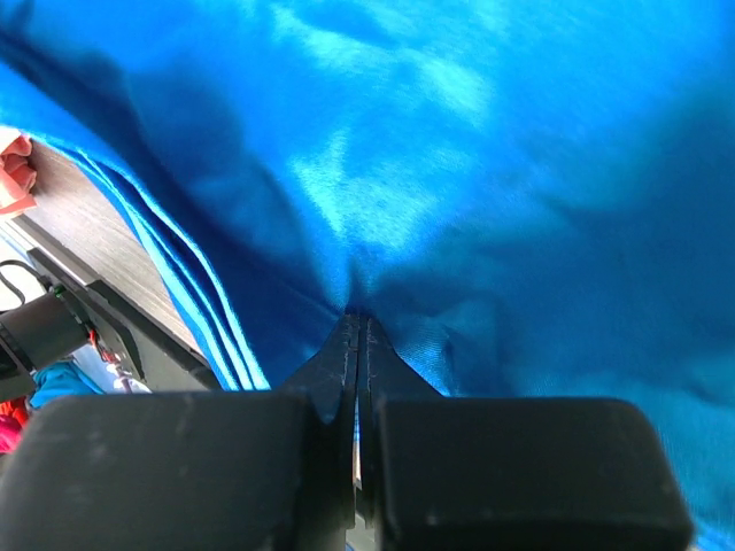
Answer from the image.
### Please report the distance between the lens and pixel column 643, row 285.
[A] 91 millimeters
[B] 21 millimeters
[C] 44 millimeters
A

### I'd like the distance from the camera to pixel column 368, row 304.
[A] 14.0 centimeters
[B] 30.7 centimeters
A

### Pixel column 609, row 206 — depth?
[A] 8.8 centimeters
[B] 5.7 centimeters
A

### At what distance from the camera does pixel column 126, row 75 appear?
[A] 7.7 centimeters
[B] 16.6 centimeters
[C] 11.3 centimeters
B

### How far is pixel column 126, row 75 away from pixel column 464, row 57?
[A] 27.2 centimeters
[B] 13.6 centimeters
B

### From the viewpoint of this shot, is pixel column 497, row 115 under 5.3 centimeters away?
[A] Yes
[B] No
B

